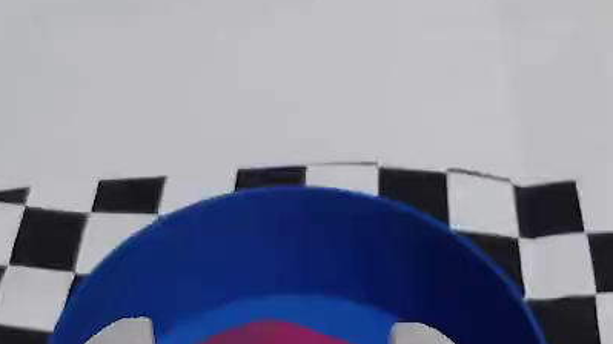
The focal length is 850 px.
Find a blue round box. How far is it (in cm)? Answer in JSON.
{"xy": [344, 264], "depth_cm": 20.4}
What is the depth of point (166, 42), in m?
0.280
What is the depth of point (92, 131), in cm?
25.2
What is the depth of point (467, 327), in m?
0.191
